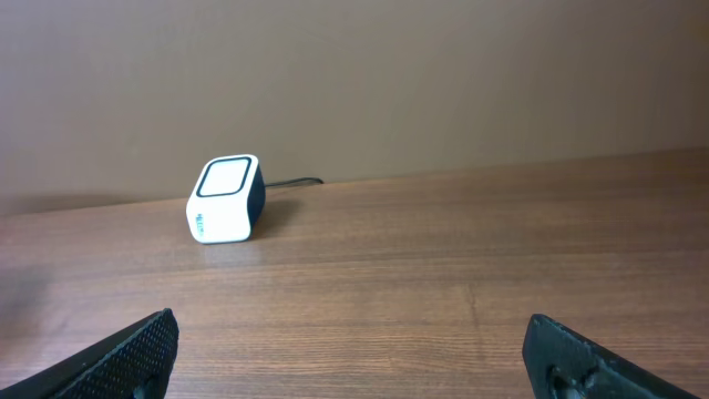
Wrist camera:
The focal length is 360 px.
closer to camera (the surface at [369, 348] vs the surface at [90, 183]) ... surface at [369, 348]
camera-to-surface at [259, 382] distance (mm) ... 296
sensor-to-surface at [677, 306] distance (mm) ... 306
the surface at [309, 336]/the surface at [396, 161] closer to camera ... surface at [309, 336]
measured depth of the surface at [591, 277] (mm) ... 350
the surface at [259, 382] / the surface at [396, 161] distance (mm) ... 419
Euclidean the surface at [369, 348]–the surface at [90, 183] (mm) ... 664
